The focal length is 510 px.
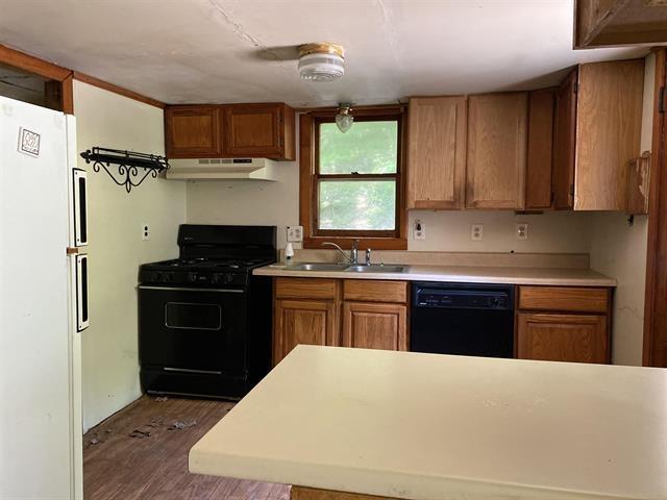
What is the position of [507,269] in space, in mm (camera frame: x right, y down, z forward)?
(1141, 127, 3338)

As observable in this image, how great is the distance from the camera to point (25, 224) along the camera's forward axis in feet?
5.30

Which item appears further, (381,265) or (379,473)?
(381,265)

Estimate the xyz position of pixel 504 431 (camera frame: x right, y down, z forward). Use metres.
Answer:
(0.30, 0.31, 0.88)

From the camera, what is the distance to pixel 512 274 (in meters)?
3.04

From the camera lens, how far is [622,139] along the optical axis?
2590mm

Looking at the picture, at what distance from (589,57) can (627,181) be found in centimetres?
65

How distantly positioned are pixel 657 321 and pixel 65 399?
249cm

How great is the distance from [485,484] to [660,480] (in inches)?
9.9

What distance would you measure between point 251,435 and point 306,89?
8.58ft

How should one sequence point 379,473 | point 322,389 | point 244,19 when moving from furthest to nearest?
point 244,19 → point 322,389 → point 379,473

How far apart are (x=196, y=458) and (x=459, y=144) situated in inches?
112

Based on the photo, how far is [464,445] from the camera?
0.82 metres

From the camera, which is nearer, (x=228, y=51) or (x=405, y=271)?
(x=228, y=51)

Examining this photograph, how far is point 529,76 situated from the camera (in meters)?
2.84

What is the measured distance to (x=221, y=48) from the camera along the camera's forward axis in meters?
2.37

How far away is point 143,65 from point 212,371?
1898 millimetres

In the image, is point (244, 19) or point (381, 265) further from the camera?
point (381, 265)

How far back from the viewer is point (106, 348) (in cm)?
308

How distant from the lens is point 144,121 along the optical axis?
11.1 ft

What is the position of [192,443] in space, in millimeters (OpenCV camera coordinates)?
(-764, 1046, 2746)

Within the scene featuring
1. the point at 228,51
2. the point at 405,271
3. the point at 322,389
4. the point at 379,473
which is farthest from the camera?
the point at 405,271

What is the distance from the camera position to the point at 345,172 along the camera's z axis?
148 inches
